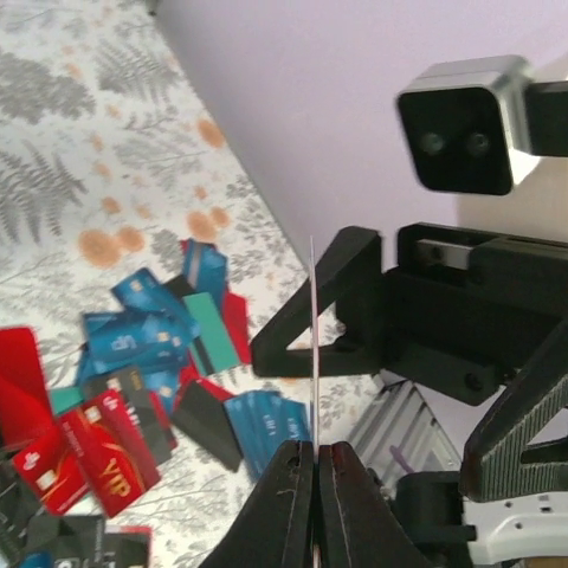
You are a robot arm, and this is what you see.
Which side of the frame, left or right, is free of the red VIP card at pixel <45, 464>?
right
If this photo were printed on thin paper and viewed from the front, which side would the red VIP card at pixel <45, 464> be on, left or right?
left
